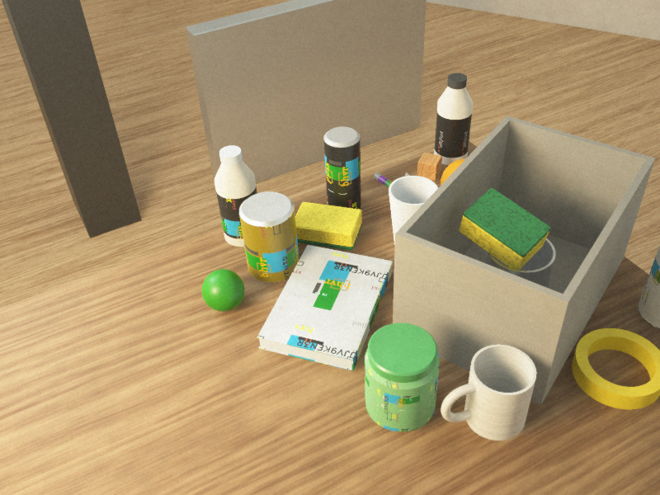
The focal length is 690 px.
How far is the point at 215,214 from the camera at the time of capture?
2470mm

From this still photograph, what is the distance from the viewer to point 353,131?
1014 mm

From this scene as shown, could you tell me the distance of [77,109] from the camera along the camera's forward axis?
211.1cm

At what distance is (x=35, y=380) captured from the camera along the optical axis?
0.86 m

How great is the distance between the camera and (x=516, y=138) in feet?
3.16

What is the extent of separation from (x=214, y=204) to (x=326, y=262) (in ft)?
5.28

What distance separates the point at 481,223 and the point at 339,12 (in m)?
1.70

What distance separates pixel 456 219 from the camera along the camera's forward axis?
2.999ft

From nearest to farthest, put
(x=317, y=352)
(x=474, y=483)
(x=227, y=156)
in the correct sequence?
1. (x=474, y=483)
2. (x=317, y=352)
3. (x=227, y=156)

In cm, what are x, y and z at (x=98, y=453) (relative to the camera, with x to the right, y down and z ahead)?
(-26.0, 23.1, 77.8)

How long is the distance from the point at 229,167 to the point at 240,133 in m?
1.51

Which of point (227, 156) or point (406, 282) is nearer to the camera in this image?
point (406, 282)

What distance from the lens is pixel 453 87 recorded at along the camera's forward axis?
1093mm

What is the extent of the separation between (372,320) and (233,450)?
249 millimetres

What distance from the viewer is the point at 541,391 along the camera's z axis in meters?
0.79

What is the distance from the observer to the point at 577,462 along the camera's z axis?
74.5cm

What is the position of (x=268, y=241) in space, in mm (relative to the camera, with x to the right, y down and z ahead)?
(-81, -8, 919)

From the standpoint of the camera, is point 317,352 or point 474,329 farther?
point 317,352

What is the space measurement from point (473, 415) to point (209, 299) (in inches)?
14.35

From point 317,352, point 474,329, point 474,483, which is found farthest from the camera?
point 317,352

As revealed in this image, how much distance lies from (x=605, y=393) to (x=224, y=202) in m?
0.55

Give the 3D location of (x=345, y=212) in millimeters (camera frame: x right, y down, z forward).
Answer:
(23, -52, 1036)

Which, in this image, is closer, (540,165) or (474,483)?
(474,483)
